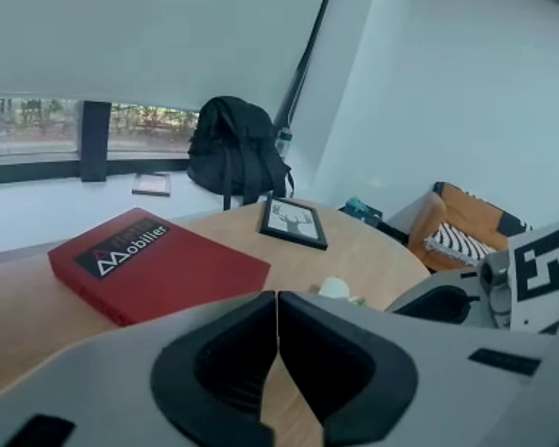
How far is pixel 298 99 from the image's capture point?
1.035 meters

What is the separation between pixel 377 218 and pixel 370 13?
1.203 meters

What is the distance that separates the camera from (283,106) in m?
1.042

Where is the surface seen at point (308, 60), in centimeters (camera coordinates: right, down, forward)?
(16.2, -85.2, 94.0)

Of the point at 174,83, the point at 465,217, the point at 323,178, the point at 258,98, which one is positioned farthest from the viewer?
the point at 465,217

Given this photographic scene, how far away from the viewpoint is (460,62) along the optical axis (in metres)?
1.164

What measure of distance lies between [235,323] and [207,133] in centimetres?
67.4

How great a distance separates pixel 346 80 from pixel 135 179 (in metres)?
0.998

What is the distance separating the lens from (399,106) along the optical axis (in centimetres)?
155.5

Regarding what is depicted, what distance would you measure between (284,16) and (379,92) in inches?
38.21

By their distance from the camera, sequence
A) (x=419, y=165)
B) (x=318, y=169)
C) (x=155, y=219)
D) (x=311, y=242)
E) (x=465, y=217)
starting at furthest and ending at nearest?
(x=419, y=165)
(x=465, y=217)
(x=318, y=169)
(x=311, y=242)
(x=155, y=219)

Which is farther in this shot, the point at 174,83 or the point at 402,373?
the point at 174,83

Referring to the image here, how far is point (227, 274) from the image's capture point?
0.280m

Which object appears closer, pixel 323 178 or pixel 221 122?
pixel 221 122

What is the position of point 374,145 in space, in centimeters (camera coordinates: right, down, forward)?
(86.2, -68.0, 176.1)

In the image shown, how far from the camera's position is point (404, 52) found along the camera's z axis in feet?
4.494

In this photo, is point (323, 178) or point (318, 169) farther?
point (323, 178)

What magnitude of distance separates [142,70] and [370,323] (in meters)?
0.691

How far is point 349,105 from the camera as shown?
100.7cm

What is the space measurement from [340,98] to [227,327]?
110.9 centimetres

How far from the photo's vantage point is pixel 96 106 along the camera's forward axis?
400 mm

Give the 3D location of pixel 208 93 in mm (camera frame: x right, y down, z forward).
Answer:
(-249, -446, 644)

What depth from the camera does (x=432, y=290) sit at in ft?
0.654
